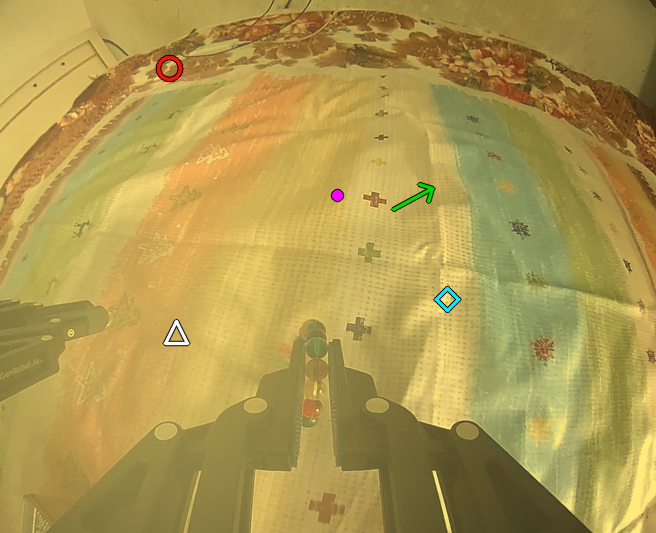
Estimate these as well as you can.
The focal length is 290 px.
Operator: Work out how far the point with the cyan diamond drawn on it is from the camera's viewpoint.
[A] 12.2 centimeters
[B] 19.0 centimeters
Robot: [B]
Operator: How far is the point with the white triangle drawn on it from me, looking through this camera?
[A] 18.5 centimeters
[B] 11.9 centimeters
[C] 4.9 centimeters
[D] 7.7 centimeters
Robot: [A]
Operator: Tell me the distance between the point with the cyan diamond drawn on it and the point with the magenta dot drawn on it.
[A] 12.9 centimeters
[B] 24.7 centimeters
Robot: [A]
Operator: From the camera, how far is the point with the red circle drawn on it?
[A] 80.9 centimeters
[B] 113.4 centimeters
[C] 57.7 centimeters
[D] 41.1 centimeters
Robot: [C]
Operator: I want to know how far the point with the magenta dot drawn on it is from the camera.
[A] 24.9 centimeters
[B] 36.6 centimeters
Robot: [A]
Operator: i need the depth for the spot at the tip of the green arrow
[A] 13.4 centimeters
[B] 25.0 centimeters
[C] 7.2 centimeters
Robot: [B]
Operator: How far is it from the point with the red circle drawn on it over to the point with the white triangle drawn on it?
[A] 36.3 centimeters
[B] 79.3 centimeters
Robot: [B]
